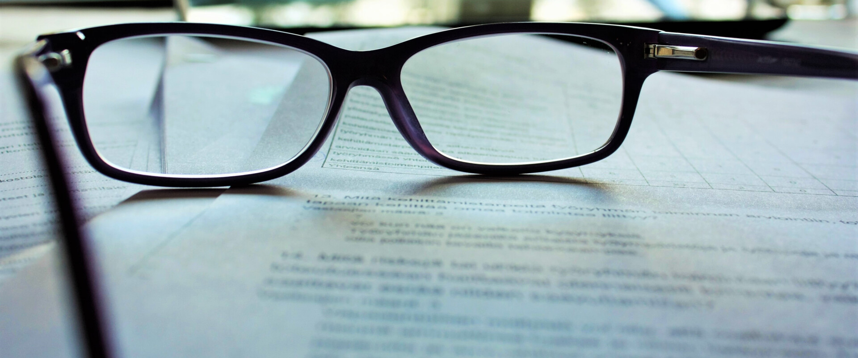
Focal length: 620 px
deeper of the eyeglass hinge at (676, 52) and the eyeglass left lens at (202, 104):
eyeglass left lens
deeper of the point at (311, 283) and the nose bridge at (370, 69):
nose bridge at (370, 69)
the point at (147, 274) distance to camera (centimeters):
8.8
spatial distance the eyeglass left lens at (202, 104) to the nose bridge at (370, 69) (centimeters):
5.3
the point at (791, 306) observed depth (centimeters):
8.7
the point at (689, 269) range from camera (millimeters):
93
